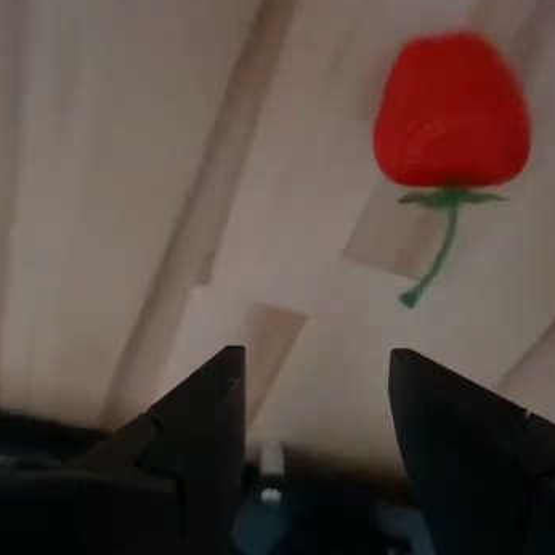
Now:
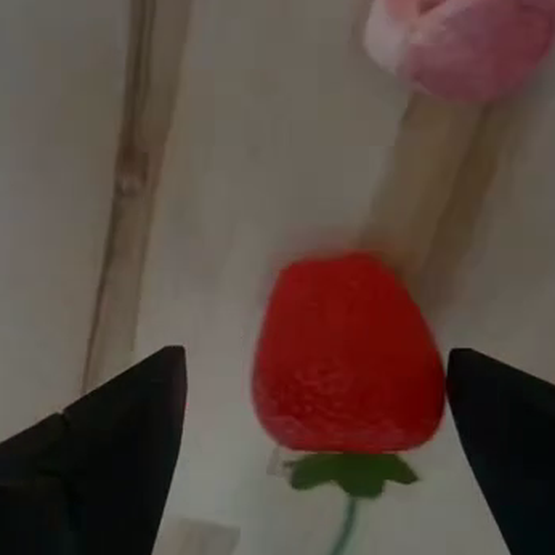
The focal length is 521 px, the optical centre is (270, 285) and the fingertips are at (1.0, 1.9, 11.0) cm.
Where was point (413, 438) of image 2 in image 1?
[506, 171]
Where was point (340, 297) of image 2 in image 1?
[447, 65]
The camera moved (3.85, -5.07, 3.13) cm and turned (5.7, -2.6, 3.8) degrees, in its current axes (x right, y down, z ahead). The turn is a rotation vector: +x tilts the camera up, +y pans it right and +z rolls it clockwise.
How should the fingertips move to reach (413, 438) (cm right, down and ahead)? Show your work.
Match in image 1: (506, 171)
Lens distortion: small
Without the rotation = (506, 171) rotated by (-5.7, 2.6, -3.8) degrees = (524, 206)
Shift in y = 206 − 438 = -232 px
Pixels from centre = 206 − 285 = -79 px
Depth = (focal length × move down − pixels from centre × move ahead) / shift = (521 × (-5.07) − (-79) × 3.13) / (-232) = (-2641.47 − (-247.27)) / (-232) = -2394.2 / (-232) = 10.3 cm
Right of the camera = (x − centre x) × depth / focal length = (413 − 270) × 10.3 / 521 = 2.8 cm
Down from the camera = (y − centre y) × depth / focal length = (438 − 285) × 10.3 / 521 = 3.0 cm
Offset = (right, down, depth) − fingertips = (2.8, 3.0, 10.3) − (1.0, 1.9, 11.0) = (1.8, 1.1, -0.7) cm
Would the fingertips close on that exact spot? yes
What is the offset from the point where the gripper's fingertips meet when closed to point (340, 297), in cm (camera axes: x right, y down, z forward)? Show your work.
Match in image 1: (447, 65)
Lens distortion: small
Without the rotation = (447, 65) rotated by (-5.7, 2.6, -3.8) degrees = (454, 109)
Shift in y = 109 − 297 = -188 px
Pixels from centre = 109 − 285 = -176 px
Depth = (focal length × move down − pixels from centre × move ahead) / shift = (521 × (-5.07) − (-176) × 3.13) / (-188) = (-2641.47 − (-550.88)) / (-188) = -2090.59 / (-188) = 11.1 cm
Right of the camera = (x − centre x) × depth / focal length = (340 − 270) × 11.1 / 521 = 1.5 cm
Down from the camera = (y − centre y) × depth / focal length = (297 − 285) × 11.1 / 521 = 0.3 cm
Offset = (right, down, depth) − fingertips = (1.5, 0.3, 11.1) − (1.0, 1.9, 11.0) = (0.5, -1.6, 0.1) cm
Would the fingertips close on that exact spot? maybe
